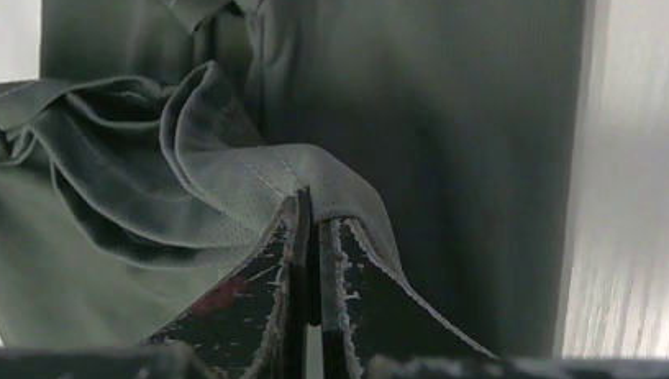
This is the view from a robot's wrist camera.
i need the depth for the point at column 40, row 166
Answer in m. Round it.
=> ~0.26 meters.
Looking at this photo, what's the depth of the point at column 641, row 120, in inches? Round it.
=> ~7 inches.
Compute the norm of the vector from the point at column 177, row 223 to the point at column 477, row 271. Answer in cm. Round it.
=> ~8 centimeters.
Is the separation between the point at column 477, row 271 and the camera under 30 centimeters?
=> Yes.
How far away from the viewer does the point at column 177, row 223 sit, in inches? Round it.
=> ~8 inches.
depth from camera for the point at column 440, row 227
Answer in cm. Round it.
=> ~20 centimeters.
